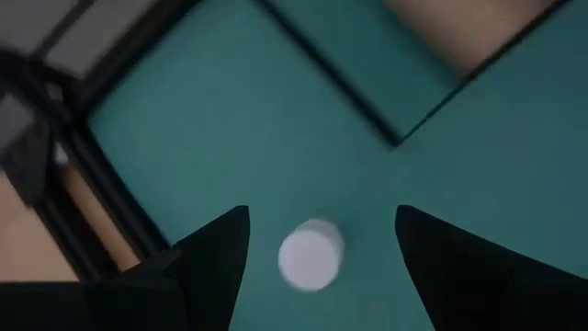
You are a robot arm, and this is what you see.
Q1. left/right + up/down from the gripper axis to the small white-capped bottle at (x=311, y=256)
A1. Move 3 millimeters left and 34 millimeters down.

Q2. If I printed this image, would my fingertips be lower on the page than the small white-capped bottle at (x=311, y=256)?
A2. No.

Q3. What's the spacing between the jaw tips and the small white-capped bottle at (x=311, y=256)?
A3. Looks like 42 millimeters.

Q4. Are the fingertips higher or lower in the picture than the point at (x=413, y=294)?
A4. In the picture, the fingertips appear higher than the point at (x=413, y=294).

